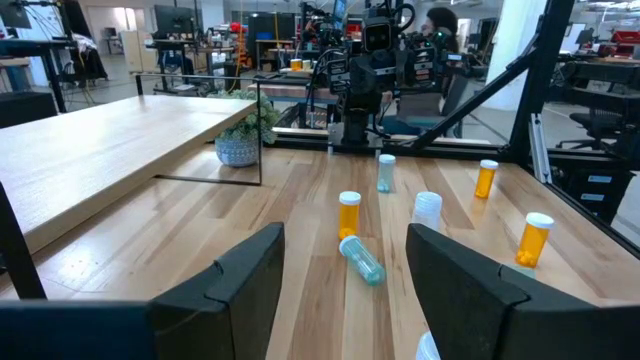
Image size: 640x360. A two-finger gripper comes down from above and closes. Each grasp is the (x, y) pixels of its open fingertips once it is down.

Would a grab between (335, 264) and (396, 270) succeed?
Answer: No

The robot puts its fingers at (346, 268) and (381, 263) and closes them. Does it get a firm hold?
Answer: Yes

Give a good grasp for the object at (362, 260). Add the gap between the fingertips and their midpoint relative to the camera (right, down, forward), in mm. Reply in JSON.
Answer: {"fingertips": [[342, 265], [377, 256]], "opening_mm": 46, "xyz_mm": [44, 90, 373]}

